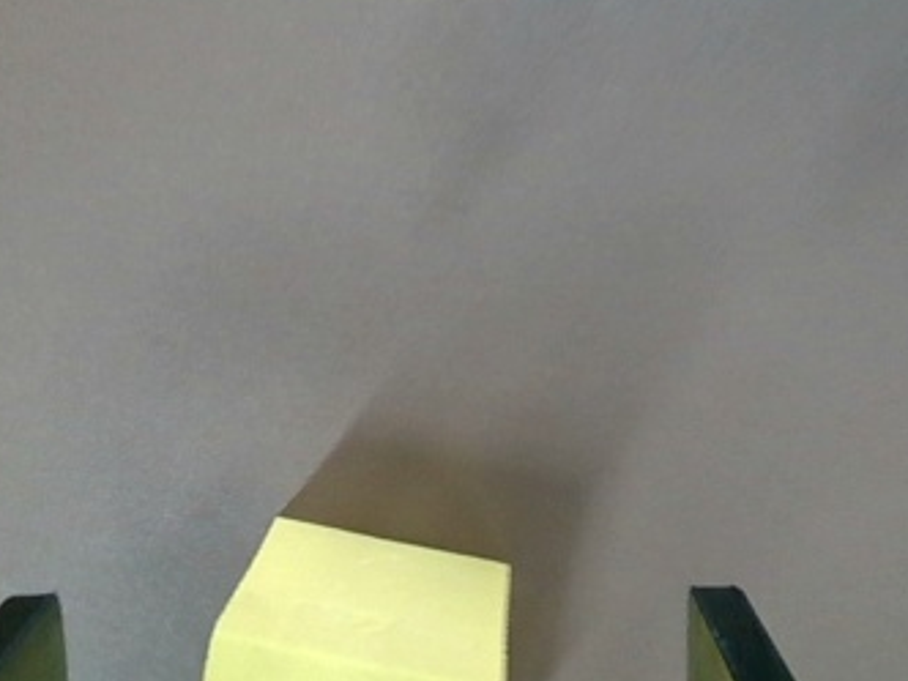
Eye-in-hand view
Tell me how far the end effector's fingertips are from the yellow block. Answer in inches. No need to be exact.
about 3 inches
